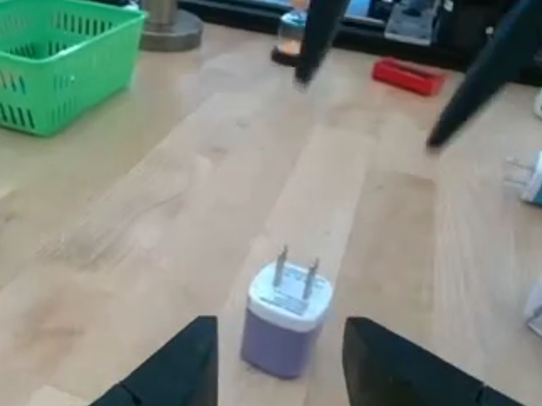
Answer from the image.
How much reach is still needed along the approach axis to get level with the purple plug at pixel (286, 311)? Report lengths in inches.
3.2 inches
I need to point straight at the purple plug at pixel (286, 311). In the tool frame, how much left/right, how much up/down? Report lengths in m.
0.010 meters right; 0.036 meters down
